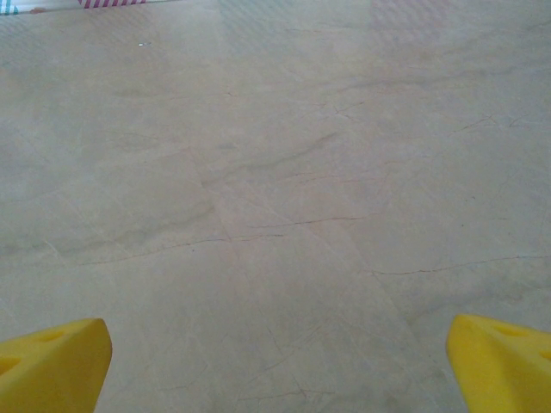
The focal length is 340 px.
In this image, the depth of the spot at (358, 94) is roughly 25cm.
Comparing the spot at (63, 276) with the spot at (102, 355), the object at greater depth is the spot at (63, 276).
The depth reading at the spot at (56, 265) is 19cm.
